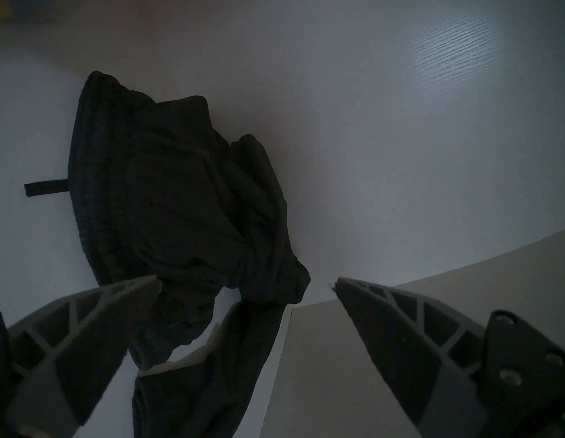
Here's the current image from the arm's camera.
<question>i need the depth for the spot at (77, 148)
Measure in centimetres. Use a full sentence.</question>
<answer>Relative to the camera, the spot at (77, 148) sits at a depth of 20.0 cm.</answer>
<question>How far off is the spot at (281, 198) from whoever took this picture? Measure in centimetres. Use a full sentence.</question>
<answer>The camera sees the spot at (281, 198) at a depth of 34.7 cm.</answer>
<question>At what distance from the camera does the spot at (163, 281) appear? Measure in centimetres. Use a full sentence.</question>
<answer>From where the picture was taken, the spot at (163, 281) is about 22.0 cm away.</answer>
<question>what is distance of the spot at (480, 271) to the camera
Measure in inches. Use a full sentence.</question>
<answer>Seen from the camera, the spot at (480, 271) lies at a depth of 15.7 in.</answer>
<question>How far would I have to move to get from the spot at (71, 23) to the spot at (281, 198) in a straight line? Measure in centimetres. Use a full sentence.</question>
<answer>The distance from the spot at (71, 23) to the spot at (281, 198) is 31.6 cm.</answer>
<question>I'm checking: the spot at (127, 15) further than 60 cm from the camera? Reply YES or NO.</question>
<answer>NO</answer>
